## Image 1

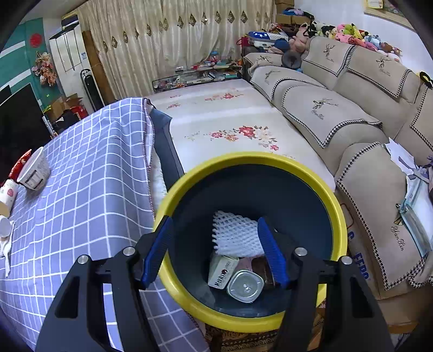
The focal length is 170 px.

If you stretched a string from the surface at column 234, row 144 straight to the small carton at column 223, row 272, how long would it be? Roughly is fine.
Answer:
approx. 87 centimetres
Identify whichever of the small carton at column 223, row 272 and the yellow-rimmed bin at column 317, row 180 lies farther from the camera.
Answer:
the small carton
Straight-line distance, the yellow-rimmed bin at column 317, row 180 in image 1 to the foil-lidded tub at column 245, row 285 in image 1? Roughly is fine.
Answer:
approx. 19 centimetres
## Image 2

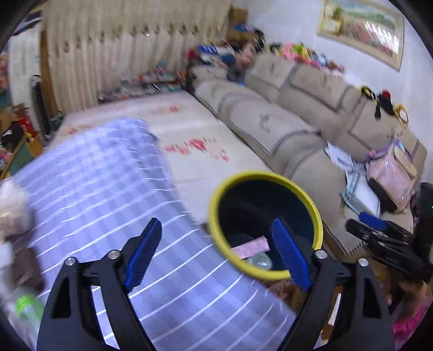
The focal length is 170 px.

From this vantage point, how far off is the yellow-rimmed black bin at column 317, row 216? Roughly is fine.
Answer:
approx. 30 centimetres
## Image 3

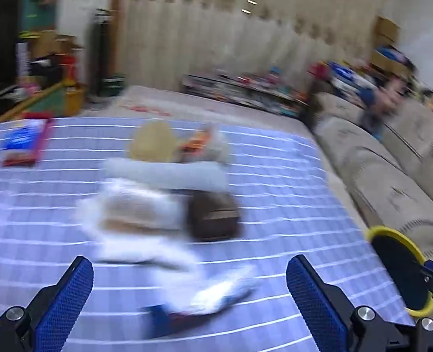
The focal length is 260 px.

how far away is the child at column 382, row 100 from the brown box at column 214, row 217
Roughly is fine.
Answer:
approx. 250 centimetres
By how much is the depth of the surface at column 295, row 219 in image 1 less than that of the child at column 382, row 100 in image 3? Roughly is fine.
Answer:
179 centimetres
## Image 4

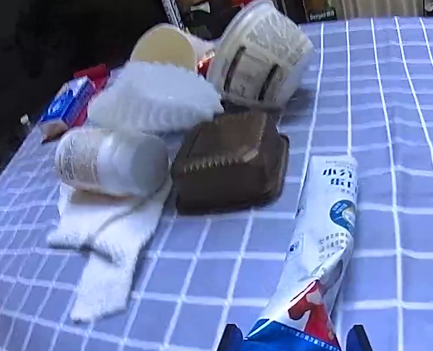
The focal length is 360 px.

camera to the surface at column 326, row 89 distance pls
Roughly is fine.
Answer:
approx. 28 centimetres
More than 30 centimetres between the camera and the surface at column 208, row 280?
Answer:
no
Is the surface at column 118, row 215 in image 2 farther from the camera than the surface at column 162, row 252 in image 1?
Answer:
yes
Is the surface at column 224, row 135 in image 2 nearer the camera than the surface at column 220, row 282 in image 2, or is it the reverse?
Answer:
the surface at column 220, row 282 in image 2
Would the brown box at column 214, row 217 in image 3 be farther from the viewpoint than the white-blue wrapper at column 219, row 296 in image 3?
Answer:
yes
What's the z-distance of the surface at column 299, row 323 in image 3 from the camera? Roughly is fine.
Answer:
approx. 22 centimetres
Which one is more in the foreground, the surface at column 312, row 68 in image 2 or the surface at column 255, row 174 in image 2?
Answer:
the surface at column 255, row 174 in image 2
